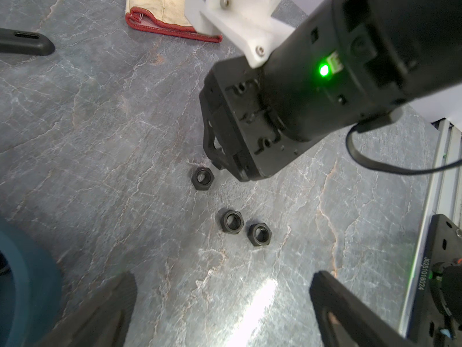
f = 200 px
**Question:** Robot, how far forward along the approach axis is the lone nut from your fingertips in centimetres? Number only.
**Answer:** 12.1

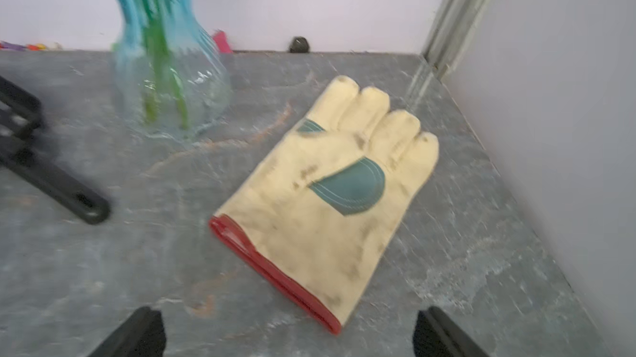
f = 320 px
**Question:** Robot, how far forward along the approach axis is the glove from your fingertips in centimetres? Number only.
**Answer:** 17.8

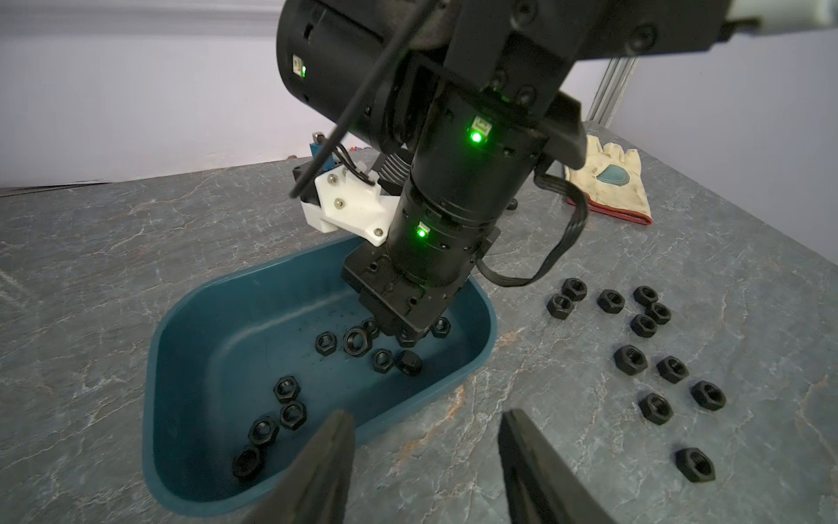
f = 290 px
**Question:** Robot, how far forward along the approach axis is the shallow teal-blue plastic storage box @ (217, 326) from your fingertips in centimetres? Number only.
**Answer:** 14.9

